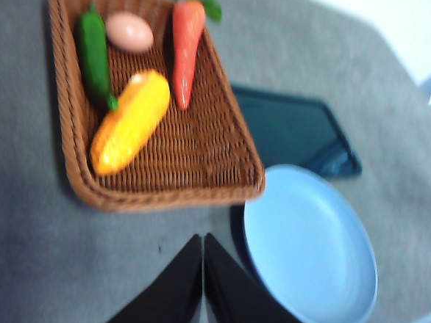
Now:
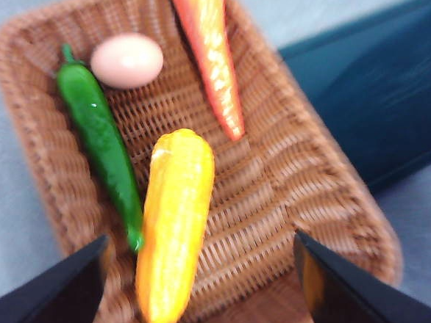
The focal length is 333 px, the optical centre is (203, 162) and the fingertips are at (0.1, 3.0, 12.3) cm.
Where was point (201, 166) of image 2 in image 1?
[162, 95]
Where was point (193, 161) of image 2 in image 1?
[158, 90]
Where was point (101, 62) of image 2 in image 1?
[114, 22]
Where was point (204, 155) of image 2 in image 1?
[165, 91]
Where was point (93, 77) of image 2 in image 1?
[104, 29]
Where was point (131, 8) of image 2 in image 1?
[142, 7]
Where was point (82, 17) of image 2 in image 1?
out of view
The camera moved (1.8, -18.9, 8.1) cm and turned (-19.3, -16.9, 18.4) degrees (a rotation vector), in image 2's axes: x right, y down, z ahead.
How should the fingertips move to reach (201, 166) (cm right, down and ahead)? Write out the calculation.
Same point in image 1: (162, 95)
Lens distortion: small
Without the rotation = (162, 95) rotated by (19.3, 16.9, -18.4) degrees = (220, -31)
Parallax in y = -31 - 166 = -197 px
Pixels from centre = -31 - 162 = -193 px
Depth = (focal length × move down - pixels from centre × move ahead) / parallax = (333 × (-18.9) - (-193) × 8.1) / (-197) = (-6293.7 - (-1563.3)) / (-197) = -4730.4 / (-197) = 24.0 cm
Right of the camera = (x - centre x) × depth / focal length = (201 - 203) × 24.0 / 333 = -0.1 cm
Down from the camera = (y - centre y) × depth / focal length = (166 - 162) × 24.0 / 333 = 0.3 cm
Offset = (right, down, depth) - fingertips = (-0.1, 0.3, 24.0) - (0.1, 3.0, 12.3) = (-0.2, -2.7, 11.7) cm
Between the fingers? no
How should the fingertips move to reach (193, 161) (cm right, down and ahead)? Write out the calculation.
Same point in image 1: (158, 90)
Lens distortion: small
Without the rotation = (158, 90) rotated by (19.3, 16.9, -18.4) degrees = (214, -35)
Parallax in y = -35 - 161 = -196 px
Pixels from centre = -35 - 162 = -197 px
Depth = (focal length × move down - pixels from centre × move ahead) / parallax = (333 × (-18.9) - (-197) × 8.1) / (-196) = (-6293.7 - (-1595.7)) / (-196) = -4698 / (-196) = 24.0 cm
Right of the camera = (x - centre x) × depth / focal length = (193 - 203) × 24.0 / 333 = -0.7 cm
Down from the camera = (y - centre y) × depth / focal length = (161 - 162) × 24.0 / 333 = -0.1 cm
Offset = (right, down, depth) - fingertips = (-0.7, -0.1, 24.0) - (0.1, 3.0, 12.3) = (-0.8, -3.1, 11.7) cm
Between the fingers? no
